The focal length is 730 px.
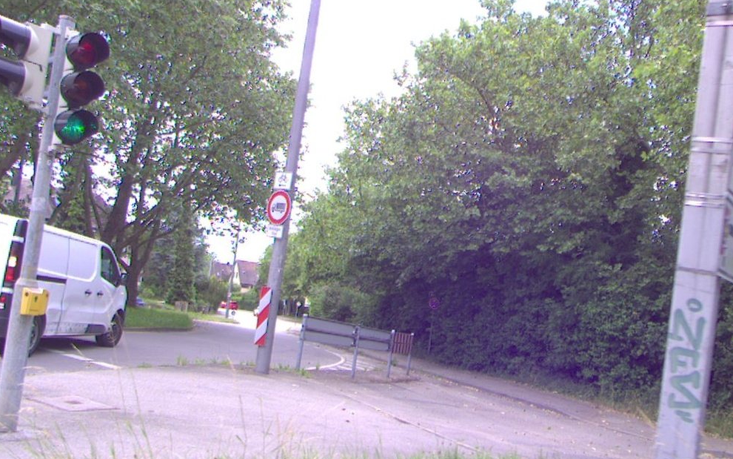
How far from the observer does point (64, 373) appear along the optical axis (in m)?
10.4

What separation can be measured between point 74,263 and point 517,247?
13.2m

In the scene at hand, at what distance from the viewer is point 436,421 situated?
437 inches

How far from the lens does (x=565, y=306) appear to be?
71.9 feet

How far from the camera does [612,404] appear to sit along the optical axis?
59.5 ft

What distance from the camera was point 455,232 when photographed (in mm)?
22747

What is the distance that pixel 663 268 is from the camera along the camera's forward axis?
20.0 m

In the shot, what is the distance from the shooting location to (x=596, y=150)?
17.2 metres

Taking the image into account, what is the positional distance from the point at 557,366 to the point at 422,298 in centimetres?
1123

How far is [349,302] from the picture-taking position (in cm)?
4326

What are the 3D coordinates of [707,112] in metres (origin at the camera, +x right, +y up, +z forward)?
(1.65, 0.55, 3.39)

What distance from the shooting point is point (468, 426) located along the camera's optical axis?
11503 mm

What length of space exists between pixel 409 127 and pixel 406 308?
1035cm

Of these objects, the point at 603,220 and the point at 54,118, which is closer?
the point at 54,118

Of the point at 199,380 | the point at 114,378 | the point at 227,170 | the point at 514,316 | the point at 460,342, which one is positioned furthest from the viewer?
the point at 227,170

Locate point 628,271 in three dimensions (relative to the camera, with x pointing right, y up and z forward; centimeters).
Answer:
(739, -109, 1970)

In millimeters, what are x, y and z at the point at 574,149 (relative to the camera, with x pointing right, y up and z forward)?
(5369, 1998, 18503)

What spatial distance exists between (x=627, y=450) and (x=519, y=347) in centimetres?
1120

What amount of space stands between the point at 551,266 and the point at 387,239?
11.3 meters

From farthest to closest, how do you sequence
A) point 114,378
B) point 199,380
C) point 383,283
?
point 383,283
point 199,380
point 114,378

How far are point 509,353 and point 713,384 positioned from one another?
21125 mm

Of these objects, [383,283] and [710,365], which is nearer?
[710,365]

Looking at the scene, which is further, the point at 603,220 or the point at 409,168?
the point at 409,168
